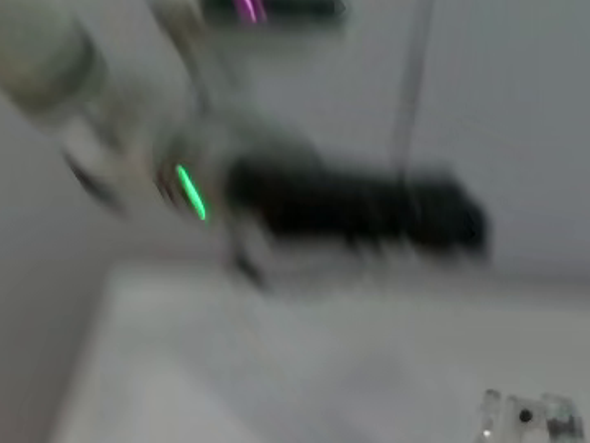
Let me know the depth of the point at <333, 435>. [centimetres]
59.2 cm
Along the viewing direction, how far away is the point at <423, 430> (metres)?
0.606 m
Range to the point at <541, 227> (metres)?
0.862 m
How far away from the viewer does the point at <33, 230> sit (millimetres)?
805 mm
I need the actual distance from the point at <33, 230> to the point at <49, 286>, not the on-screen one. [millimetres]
50 mm
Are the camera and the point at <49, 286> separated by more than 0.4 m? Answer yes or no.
Yes
